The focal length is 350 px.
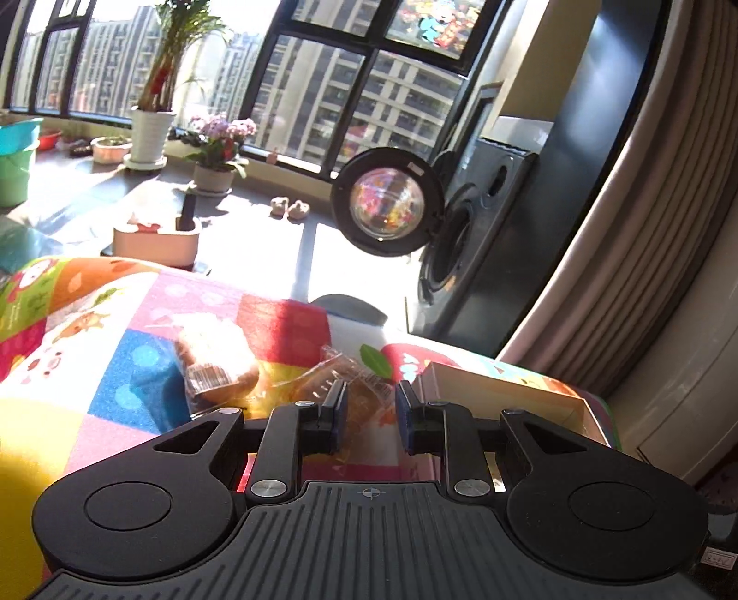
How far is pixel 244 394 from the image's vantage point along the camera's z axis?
0.230 metres

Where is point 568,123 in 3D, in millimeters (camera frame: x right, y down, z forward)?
(492, -454, 674)

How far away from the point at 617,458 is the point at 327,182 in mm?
2276

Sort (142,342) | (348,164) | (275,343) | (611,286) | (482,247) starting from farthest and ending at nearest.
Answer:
(348,164), (482,247), (611,286), (275,343), (142,342)

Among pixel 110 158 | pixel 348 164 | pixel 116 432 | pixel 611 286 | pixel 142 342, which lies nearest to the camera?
pixel 116 432

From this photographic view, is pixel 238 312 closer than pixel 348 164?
Yes

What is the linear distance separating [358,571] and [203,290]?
1.141 ft

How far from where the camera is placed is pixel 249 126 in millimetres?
1777

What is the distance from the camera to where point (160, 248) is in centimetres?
72.7

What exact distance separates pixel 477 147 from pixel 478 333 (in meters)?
0.818

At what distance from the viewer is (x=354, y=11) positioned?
1617 millimetres

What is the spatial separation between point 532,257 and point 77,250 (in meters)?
1.619

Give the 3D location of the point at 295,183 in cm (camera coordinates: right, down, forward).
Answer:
(-49.8, -79.4, 213.7)

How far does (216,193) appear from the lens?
1838mm

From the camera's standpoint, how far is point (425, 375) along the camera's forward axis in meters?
0.262

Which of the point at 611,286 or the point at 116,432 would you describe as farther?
the point at 611,286

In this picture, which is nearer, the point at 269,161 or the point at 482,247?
the point at 482,247

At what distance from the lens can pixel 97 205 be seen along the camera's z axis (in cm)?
134.1

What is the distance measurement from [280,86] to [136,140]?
103.2 centimetres

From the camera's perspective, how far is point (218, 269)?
1313 mm

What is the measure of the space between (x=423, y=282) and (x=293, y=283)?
21.53 inches

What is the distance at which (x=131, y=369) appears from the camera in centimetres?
22.0

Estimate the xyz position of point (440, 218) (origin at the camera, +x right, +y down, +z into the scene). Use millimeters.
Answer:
(296, -374, 1445)
